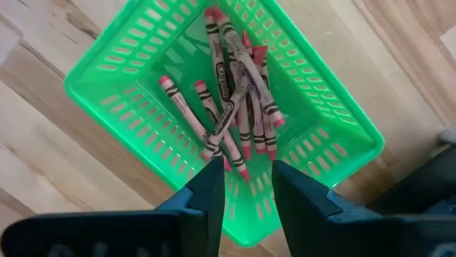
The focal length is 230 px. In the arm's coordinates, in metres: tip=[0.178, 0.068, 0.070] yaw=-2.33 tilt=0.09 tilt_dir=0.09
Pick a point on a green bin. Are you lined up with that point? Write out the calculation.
Green bin: pixel (122, 107)
Where the gripper would land: (252, 124)
Error right in the image ≈ -0.086 m
Error up in the image ≈ 0.019 m
Image right, in the arm's axes = (cos(yaw), sin(yaw)) = (cos(-2.33), sin(-2.33)) = (-0.688, -0.725)
Image up, in the arm's axes = (-sin(yaw), cos(yaw)) = (0.725, -0.688)
Move = error right × image right + error up × image up = -0.086 × (-0.688, -0.725) + 0.019 × (0.725, -0.688) = (0.073, 0.049) m
Goal = tip + move = (0.178, 0.068) + (0.073, 0.049) = (0.251, 0.117) m
Distance to move = √(0.073² + 0.049²) = 0.088 m
Lined up (within 0.02 m)? 0.088 ≥ 0.02, so no
